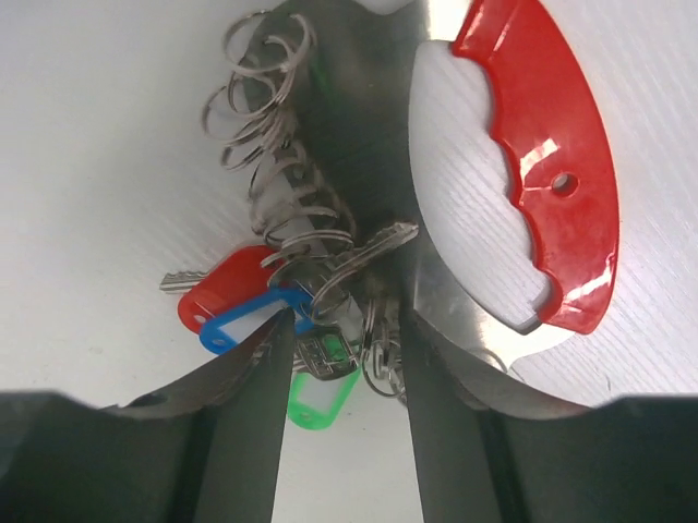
[INFO] real distance the spot at pixel (615,70) to the spot at pixel (354,226): 84 millimetres
[INFO] the spot at pixel (354,226) camera depth: 137 millimetres
[INFO] range to the spot at pixel (49,107): 125 millimetres
